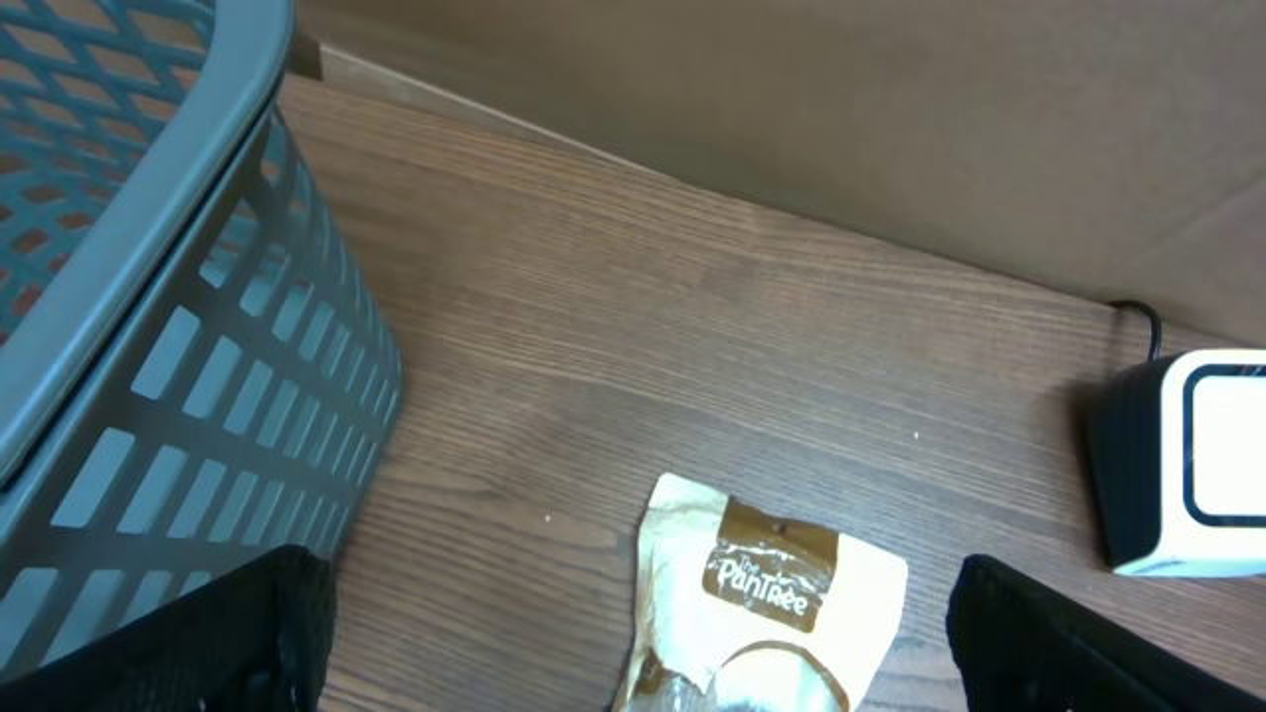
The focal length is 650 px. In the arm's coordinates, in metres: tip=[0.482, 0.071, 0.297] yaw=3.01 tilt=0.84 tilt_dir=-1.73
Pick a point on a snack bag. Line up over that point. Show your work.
Snack bag: at (772, 596)
Spot straight below the gripper: (614, 606)
Offset right in the image ≈ 0.088 m
Offset up in the image ≈ 0.006 m
Image right, in the arm's axes = (cos(yaw), sin(yaw)) = (cos(3.01), sin(3.01)) = (-0.991, 0.131)
Image up, in the arm's axes = (-sin(yaw), cos(yaw)) = (-0.131, -0.991)
Move = offset right × image right + offset up × image up = 0.088 × (-0.991, 0.131) + 0.006 × (-0.131, -0.991) = (-0.088, 0.006) m
Target = tip + move = (0.482, 0.071) + (-0.088, 0.006) = (0.394, 0.077) m
Distance to move = √((-0.088)² + 0.006²) = 0.088 m
Lined up before moving (within 0.02 m)? 0.088 ≥ 0.02, so no
